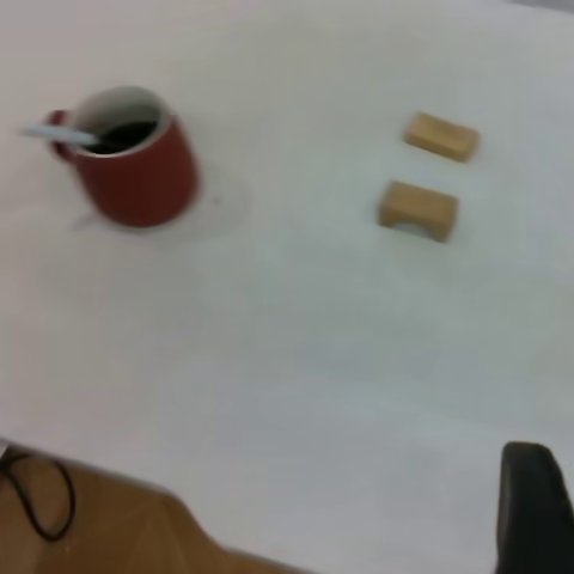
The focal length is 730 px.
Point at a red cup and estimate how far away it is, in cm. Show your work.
Location: (141, 185)
Opposite edges: (98, 93), (153, 225)
Apparent size = sqrt((153 - 98)^2 + (225 - 93)^2) = 143 px
True size ≈ 10.2 cm
Depth = focal length * true size / apparent size = 730 * 10.2 / 143 = 52.1 cm
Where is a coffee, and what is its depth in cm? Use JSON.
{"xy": [126, 136], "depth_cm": 54.7}
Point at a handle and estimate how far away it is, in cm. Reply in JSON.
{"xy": [56, 118], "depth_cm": 56.0}
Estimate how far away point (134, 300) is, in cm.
53.0
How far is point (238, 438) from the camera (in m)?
0.48
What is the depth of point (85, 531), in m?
1.21
